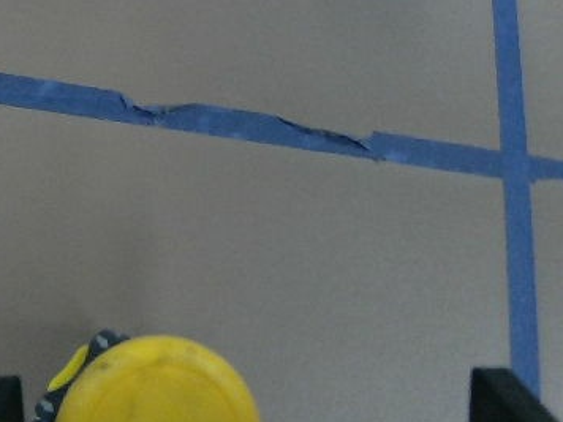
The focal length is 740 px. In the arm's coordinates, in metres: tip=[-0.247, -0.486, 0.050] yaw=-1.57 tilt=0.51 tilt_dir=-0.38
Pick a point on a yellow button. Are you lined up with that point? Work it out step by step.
Yellow button: at (157, 421)
Where the gripper would land: (236, 389)
Error right in the image ≈ -0.018 m
Error up in the image ≈ -0.006 m
Image right, in the arm's axes = (cos(yaw), sin(yaw)) = (cos(-1.57), sin(-1.57)) = (0.001, -1.000)
Image up, in the arm's axes = (-sin(yaw), cos(yaw)) = (1.000, 0.001)
Move = error right * image right + error up * image up = -0.018 * (0.001, -1.000) + (-0.006) * (1.000, 0.001) = (-0.006, 0.018) m
Goal = tip + move = (-0.247, -0.486) + (-0.006, 0.018) = (-0.253, -0.468) m
Distance to move = sqrt((-0.006)^2 + 0.018^2) = 0.019 m
Lined up (within 0.02 m)? 0.019 < 0.02, so yes
